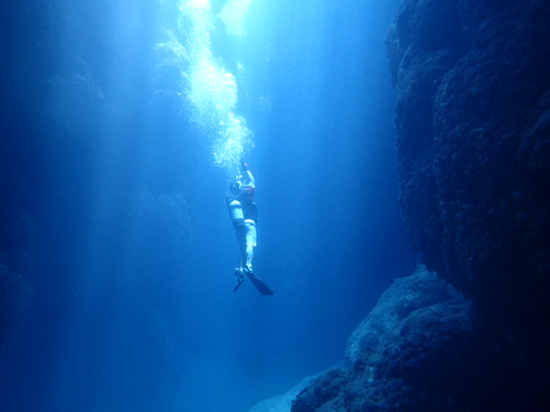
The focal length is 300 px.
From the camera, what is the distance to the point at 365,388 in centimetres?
452

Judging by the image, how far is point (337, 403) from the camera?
186 inches

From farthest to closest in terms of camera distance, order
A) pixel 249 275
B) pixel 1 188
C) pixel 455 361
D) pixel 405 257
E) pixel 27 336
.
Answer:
pixel 405 257 → pixel 27 336 → pixel 1 188 → pixel 249 275 → pixel 455 361

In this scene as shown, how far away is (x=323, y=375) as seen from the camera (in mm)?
5742

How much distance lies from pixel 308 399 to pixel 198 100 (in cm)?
1397

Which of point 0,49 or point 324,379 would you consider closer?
point 324,379

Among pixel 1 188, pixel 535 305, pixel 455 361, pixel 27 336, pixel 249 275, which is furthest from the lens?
pixel 27 336

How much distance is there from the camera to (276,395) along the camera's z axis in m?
21.0

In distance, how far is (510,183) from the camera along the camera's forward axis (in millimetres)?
3480

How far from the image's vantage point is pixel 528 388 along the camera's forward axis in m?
3.76

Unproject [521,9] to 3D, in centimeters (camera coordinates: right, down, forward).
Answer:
(325, -260, 400)

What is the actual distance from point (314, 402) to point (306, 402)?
0.17 m

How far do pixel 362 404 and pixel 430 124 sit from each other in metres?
4.79

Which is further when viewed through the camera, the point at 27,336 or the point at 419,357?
the point at 27,336

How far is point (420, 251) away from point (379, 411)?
3174mm

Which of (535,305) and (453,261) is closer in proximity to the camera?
(535,305)

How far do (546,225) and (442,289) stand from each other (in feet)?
19.3

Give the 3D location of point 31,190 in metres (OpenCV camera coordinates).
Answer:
(-8.15, -0.50, 10.12)

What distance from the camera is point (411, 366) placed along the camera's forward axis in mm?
4227

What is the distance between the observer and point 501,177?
3582 mm

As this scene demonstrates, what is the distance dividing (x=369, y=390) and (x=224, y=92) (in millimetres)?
17480

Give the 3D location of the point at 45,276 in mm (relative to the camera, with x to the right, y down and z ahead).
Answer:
(-8617, 2658, 11352)

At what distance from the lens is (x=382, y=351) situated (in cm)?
495
